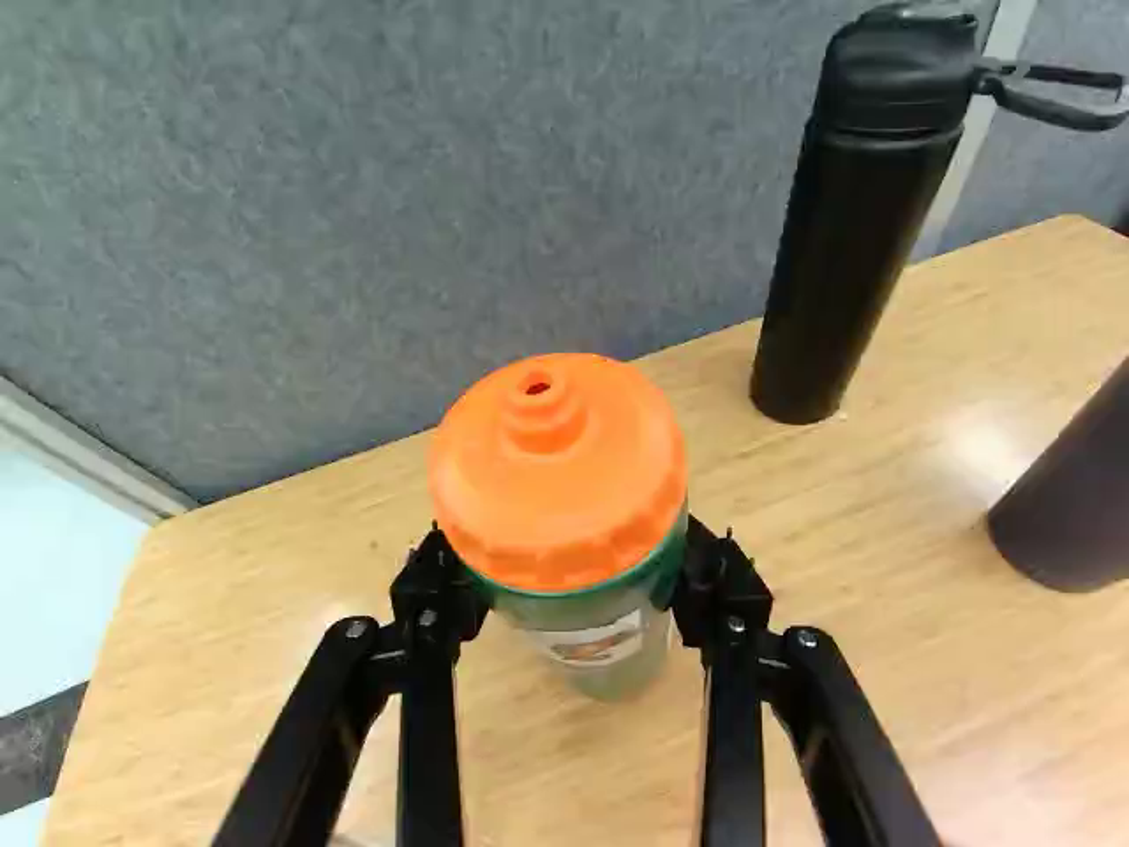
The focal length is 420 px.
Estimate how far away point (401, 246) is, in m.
0.32
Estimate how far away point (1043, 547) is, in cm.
23.1
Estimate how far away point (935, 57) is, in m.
0.17
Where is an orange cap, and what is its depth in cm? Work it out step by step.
Position in the image: (558, 457)
Endpoints: (435, 502), (684, 443)
Size in pixels = sqrt((684 - 435)^2 + (502 - 443)^2) = 256 px
Physical size: about 6.2 cm
Distance = focal length * physical size / size in pixels = 420 * 6.2 / 256 = 10.2 cm
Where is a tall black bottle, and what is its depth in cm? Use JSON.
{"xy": [904, 69], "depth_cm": 17.3}
